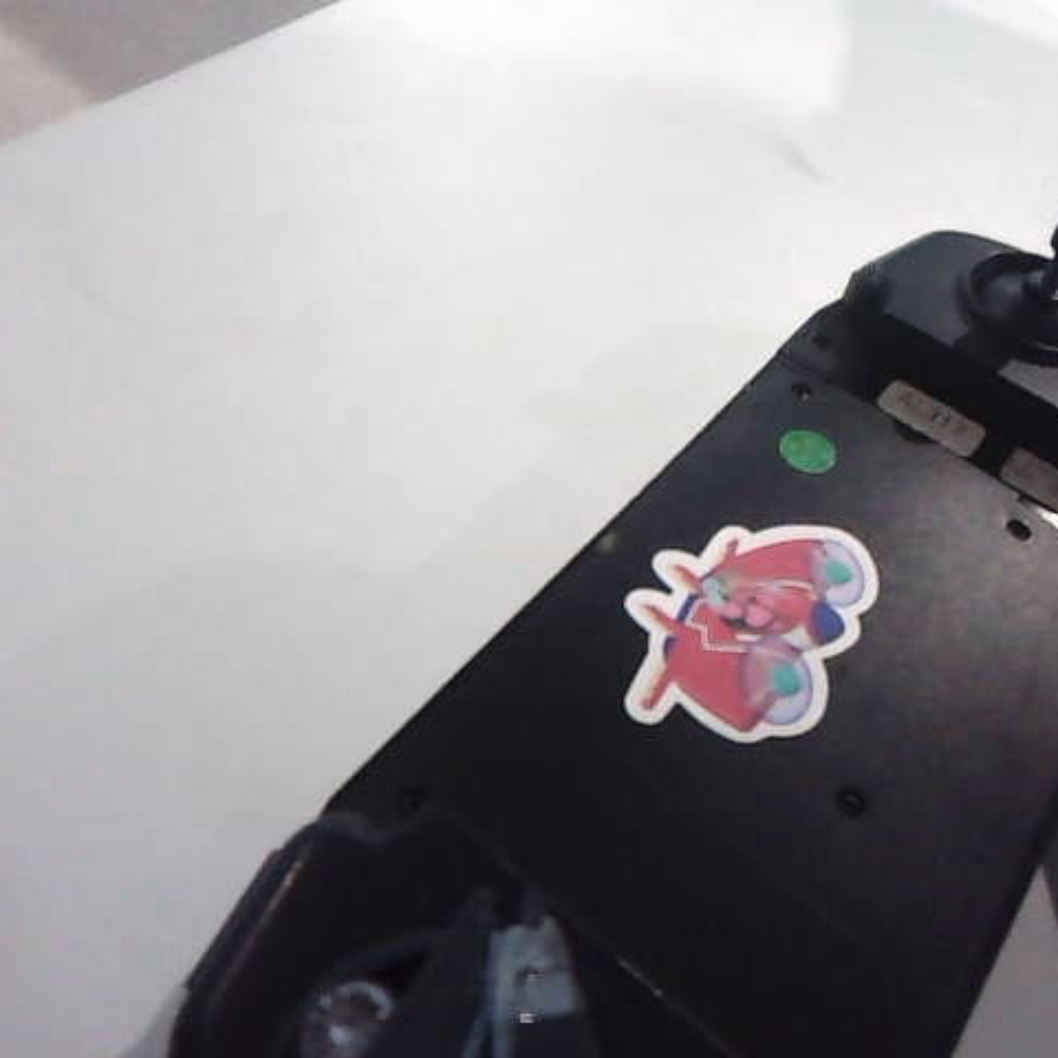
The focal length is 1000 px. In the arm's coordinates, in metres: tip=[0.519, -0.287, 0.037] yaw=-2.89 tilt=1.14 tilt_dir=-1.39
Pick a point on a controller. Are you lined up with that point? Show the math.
Controller: pixel (728, 803)
Spot straight below the gripper: (462, 1041)
Gap right in the image ≈ 0.033 m
Gap up in the image ≈ 0.028 m
Image right, in the arm's axes = (cos(yaw), sin(yaw)) = (cos(-2.89), sin(-2.89)) = (-0.969, -0.249)
Image up, in the arm's axes = (-sin(yaw), cos(yaw)) = (0.249, -0.969)
Move = gap right × image right + gap up × image up = 0.033 × (-0.969, -0.249) + 0.028 × (0.249, -0.969) = (-0.025, -0.035) m
New position = tip + move = (0.519, -0.287) + (-0.025, -0.035) = (0.494, -0.322) m
Length of the move = √((-0.025)² + (-0.035)²) = 0.043 m
Lined up (within 0.02 m)? 0.043 ≥ 0.02, so no
